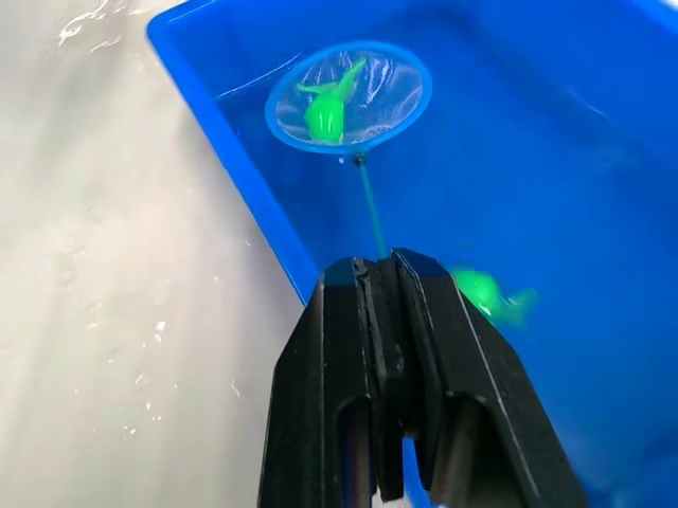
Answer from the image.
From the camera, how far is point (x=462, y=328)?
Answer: 6.4 centimeters
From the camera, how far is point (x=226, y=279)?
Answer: 23.2 centimeters
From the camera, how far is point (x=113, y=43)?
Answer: 34.5 centimeters
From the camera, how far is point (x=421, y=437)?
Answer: 6.2 centimeters
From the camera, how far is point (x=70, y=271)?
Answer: 24.5 centimeters
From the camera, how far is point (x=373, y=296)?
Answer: 7.2 centimeters
